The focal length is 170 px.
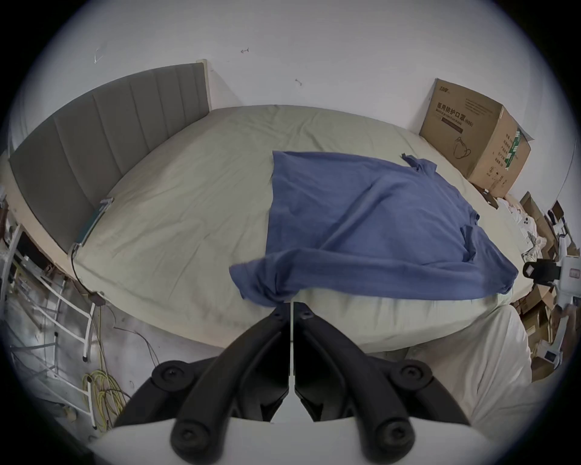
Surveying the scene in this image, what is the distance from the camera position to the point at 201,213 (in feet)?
0.913

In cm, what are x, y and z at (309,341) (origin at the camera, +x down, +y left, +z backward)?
(5.4, -0.9, -7.4)

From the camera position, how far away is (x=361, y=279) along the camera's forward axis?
0.209 metres

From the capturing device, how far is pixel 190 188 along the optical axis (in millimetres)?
325

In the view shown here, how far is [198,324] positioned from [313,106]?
1202 mm

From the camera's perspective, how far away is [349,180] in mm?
357

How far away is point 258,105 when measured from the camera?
0.880 meters

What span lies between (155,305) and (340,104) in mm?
1259

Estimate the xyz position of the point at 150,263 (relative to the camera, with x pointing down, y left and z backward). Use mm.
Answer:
(47, 219, -209)

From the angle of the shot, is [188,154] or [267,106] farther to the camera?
[267,106]

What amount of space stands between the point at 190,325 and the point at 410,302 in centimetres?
29.5

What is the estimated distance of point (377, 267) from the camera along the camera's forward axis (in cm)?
21.5

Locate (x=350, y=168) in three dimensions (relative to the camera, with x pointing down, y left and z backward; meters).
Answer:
(-0.159, -0.147, -0.387)

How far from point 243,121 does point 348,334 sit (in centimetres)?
80.1

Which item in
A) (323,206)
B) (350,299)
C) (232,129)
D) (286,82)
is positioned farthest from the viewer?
(286,82)

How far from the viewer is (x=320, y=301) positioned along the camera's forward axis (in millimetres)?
200

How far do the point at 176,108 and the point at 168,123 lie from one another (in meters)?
0.099

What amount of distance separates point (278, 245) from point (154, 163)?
1.710ft

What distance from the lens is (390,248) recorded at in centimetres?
25.0

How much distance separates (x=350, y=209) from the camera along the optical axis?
300 mm

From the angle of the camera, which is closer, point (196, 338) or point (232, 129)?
point (196, 338)

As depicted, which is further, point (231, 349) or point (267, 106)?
point (267, 106)

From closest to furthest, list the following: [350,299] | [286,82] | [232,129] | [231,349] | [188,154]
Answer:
1. [231,349]
2. [350,299]
3. [188,154]
4. [232,129]
5. [286,82]
